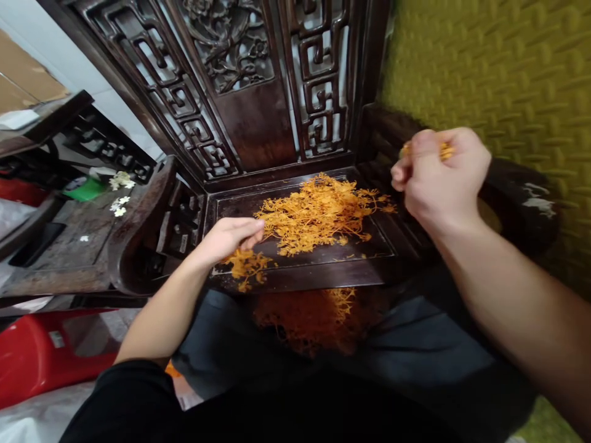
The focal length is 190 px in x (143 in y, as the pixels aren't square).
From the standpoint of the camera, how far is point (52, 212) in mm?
468

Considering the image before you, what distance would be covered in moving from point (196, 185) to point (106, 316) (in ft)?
3.261

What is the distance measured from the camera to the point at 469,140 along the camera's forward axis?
9.12 inches

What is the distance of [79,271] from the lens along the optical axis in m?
0.341

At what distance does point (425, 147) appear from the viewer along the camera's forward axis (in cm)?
23.4

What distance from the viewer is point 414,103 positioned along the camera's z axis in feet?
1.549

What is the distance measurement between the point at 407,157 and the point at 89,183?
0.812 meters

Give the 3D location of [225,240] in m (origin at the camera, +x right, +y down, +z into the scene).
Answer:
(-0.098, 0.036, 0.255)

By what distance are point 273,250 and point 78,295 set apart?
67.0 centimetres

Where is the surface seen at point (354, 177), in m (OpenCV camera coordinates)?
(0.184, -0.191, 0.688)

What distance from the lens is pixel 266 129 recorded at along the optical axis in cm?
52.0

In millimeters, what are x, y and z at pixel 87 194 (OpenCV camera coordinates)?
(-672, -117, 501)

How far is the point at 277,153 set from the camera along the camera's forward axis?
59.1cm

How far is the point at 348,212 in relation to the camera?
53.5 centimetres

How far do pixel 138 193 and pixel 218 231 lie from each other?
0.421m

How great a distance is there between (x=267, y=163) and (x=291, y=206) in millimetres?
214

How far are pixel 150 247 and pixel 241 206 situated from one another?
1.073 feet

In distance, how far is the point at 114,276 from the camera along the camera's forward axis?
27.8 cm
